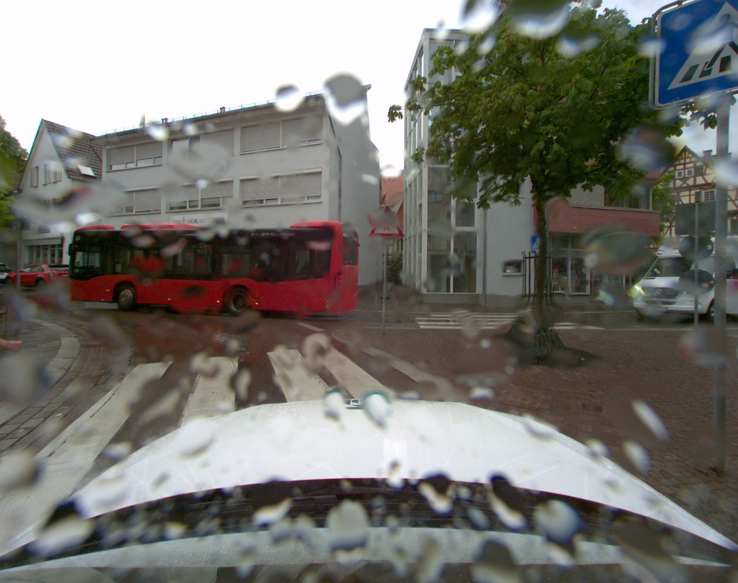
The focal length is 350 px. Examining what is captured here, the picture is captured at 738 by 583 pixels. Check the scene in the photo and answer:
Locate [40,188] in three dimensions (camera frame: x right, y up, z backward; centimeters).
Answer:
(-2420, 744, -2398)

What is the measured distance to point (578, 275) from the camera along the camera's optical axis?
20.2 meters

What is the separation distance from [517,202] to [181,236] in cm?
1002

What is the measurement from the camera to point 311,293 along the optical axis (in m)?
10.4

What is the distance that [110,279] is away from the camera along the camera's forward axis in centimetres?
1178

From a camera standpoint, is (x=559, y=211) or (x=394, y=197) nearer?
(x=559, y=211)

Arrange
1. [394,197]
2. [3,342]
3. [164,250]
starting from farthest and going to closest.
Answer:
1. [394,197]
2. [164,250]
3. [3,342]

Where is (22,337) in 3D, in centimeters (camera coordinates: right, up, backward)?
(-274, -36, -265)

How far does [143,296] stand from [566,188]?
12.8 meters

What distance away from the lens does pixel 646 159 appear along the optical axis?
19.4ft

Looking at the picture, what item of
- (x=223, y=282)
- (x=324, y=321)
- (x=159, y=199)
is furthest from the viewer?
(x=159, y=199)

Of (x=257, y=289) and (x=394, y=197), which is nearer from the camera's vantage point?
(x=257, y=289)

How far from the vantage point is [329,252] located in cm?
1053

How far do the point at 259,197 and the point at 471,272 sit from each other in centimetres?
1138

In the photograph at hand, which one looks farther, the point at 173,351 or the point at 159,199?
the point at 159,199

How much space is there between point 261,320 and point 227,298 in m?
1.59

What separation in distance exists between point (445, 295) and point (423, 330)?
317 inches

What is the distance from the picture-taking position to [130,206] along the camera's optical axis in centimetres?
1982

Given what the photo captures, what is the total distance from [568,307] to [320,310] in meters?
10.6

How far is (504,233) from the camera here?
51.0ft

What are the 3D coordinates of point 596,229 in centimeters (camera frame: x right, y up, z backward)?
(1064, 289, -1659)

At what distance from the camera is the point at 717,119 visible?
8.12 ft

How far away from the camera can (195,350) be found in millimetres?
11174
